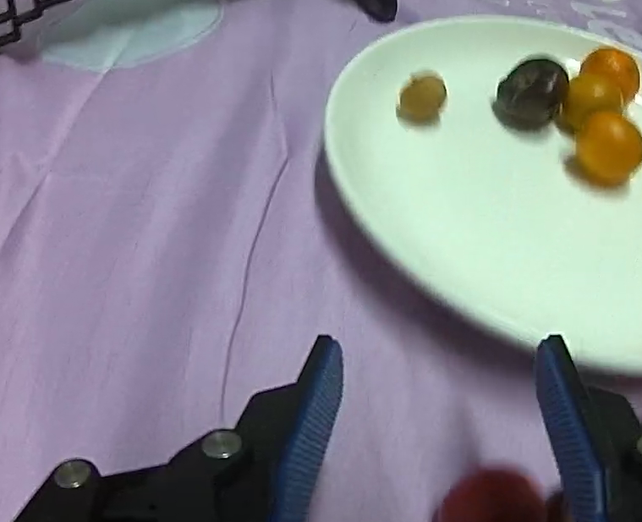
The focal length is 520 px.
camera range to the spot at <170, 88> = 12.0 in
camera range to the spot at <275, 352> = 7.5 in
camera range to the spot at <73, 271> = 8.3 in
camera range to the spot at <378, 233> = 7.1 in
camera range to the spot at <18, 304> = 7.8 in
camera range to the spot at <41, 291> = 8.0 in
